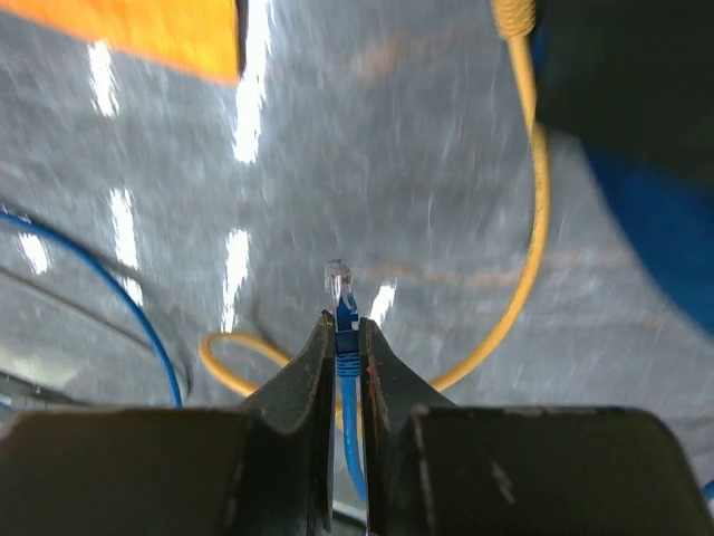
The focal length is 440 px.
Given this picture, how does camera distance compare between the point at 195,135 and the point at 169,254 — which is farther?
the point at 169,254

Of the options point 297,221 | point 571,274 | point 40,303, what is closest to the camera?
point 571,274

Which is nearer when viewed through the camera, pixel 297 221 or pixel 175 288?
pixel 297 221

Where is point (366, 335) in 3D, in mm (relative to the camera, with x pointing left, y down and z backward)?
(-3, 19, -123)

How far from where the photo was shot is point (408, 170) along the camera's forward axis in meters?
0.19

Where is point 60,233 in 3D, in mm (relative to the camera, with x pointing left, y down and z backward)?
(184, -22, -270)

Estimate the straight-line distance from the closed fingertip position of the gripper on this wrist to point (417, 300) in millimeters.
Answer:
89

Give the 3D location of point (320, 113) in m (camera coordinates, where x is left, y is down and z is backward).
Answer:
(0.014, -0.065, -0.182)

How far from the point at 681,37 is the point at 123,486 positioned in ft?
0.50

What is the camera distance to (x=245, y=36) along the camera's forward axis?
170mm

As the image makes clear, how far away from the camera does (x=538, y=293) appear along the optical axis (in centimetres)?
20.8

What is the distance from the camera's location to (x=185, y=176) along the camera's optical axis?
0.22m

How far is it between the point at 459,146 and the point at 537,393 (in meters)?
0.15

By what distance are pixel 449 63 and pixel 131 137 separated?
0.507 feet

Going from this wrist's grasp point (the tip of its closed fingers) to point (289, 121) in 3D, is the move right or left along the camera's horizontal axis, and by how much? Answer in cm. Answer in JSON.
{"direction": "left", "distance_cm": 2.6}

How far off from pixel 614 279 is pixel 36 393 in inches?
19.66

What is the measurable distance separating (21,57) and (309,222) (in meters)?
0.15

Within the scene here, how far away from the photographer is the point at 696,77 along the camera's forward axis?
11.4 centimetres

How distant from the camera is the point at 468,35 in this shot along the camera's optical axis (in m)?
0.15

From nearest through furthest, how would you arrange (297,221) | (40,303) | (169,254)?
1. (297,221)
2. (169,254)
3. (40,303)

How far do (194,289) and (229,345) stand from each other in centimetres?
5.0

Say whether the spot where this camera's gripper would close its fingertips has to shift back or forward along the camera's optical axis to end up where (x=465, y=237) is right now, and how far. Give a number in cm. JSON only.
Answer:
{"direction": "forward", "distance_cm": 5.1}

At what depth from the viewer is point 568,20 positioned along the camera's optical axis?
0.436 ft

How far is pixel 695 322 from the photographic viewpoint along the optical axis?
19.0 centimetres

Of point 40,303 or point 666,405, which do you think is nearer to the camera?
point 666,405

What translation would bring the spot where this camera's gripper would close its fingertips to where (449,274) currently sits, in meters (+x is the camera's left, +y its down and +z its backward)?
(-0.048, -0.018, -0.065)

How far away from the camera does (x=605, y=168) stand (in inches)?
6.35
